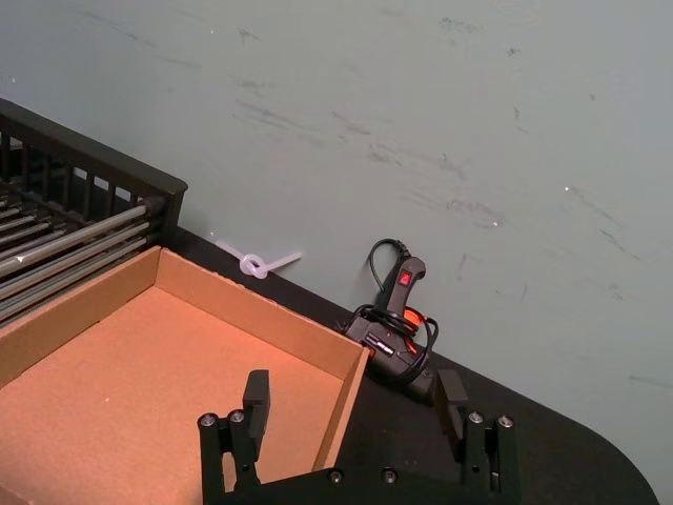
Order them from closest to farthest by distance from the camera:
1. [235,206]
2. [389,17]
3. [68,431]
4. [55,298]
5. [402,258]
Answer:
[68,431] → [55,298] → [389,17] → [402,258] → [235,206]

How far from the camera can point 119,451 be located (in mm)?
238

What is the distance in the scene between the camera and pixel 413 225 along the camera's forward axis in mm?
394

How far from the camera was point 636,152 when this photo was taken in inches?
12.57

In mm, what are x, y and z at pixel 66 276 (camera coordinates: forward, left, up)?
(275, 182, -12)

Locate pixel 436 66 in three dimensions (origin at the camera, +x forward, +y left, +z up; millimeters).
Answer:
(342, -81, 160)

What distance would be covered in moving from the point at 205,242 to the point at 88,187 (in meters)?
0.134

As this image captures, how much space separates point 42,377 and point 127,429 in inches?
2.61

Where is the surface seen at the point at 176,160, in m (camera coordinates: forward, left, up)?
(0.450, 0.178, 0.107)

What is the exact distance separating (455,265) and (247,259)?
0.218m

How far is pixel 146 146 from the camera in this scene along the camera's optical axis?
455 mm

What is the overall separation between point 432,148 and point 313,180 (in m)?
0.118

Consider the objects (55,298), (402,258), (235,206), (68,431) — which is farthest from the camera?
(235,206)

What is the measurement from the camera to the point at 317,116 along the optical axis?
38.6 cm

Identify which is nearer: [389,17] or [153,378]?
[153,378]

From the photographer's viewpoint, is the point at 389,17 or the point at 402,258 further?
the point at 402,258

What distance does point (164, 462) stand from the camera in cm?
24.2

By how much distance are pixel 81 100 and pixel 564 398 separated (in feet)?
1.988

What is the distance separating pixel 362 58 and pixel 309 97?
59mm

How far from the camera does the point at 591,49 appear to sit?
307 mm

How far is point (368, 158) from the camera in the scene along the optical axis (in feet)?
1.264

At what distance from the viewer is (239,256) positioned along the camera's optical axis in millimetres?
462

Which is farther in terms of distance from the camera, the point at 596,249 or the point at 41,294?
the point at 596,249
